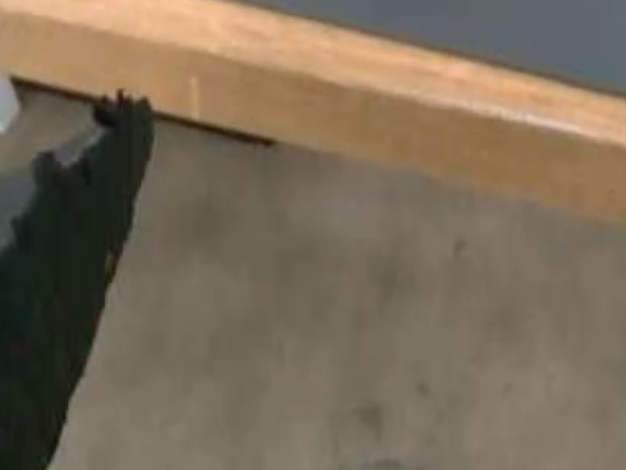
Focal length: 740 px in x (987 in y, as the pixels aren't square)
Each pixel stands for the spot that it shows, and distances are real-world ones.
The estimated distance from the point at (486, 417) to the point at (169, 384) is 42.0 centimeters.
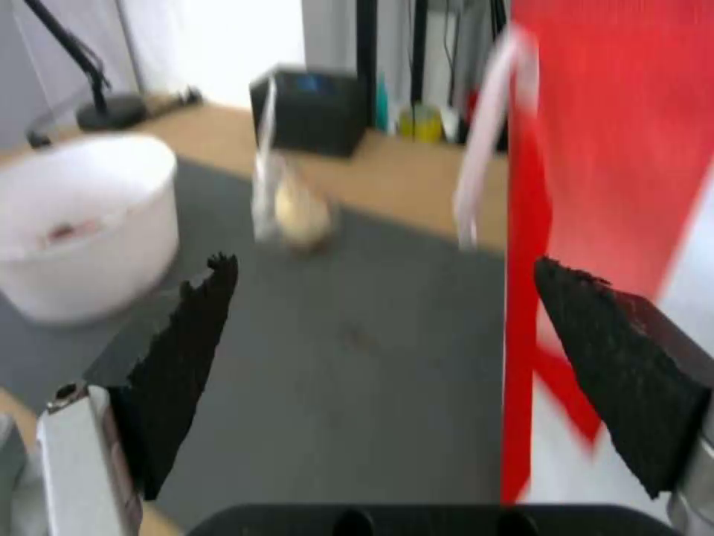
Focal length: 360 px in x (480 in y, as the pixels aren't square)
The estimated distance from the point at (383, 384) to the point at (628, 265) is 25.2 centimeters.
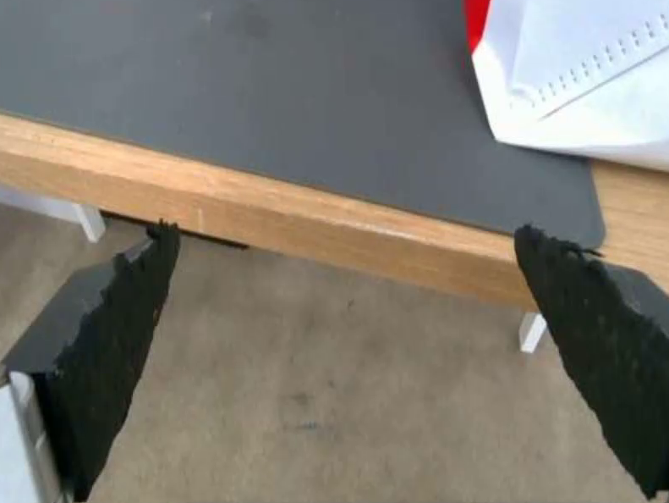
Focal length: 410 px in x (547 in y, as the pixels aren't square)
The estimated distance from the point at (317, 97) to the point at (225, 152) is 6.6 centimeters.
